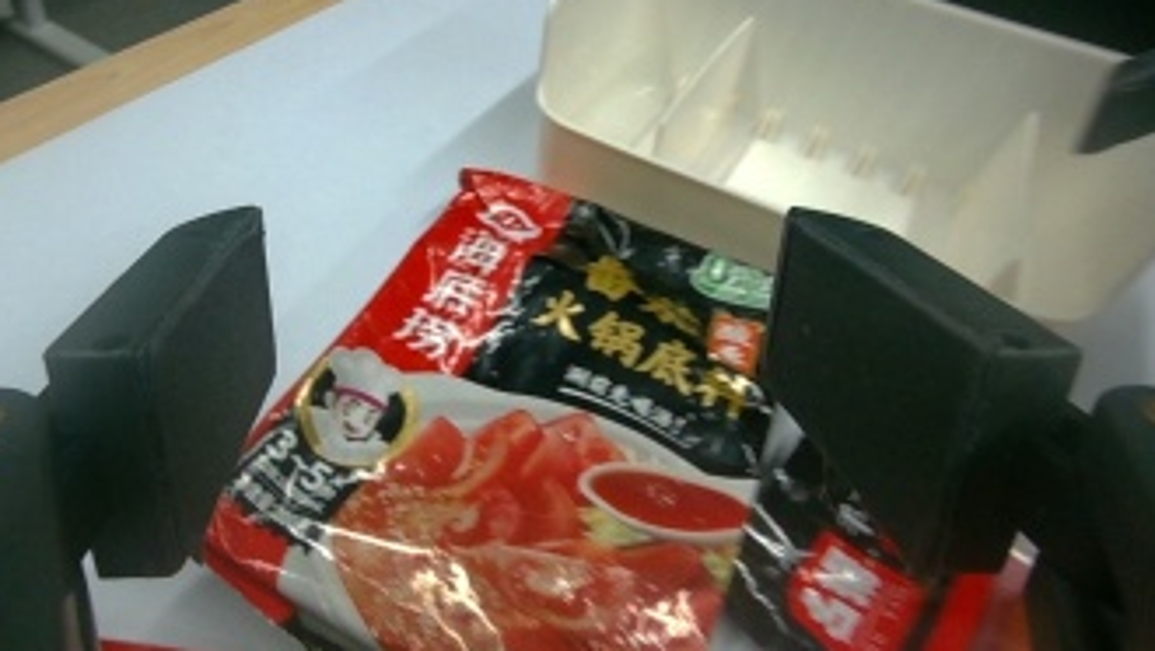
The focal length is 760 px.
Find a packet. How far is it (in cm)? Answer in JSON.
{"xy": [474, 523], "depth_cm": 21.1}
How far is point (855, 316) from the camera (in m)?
0.085
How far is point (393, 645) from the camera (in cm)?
18.5
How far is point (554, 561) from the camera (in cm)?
20.5
